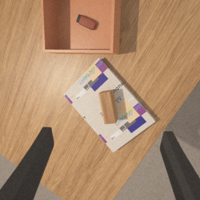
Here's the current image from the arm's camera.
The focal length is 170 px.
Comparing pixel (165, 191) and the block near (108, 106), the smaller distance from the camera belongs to the block near (108, 106).
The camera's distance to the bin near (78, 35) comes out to 0.431 metres.
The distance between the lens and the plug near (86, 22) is 0.407 metres.
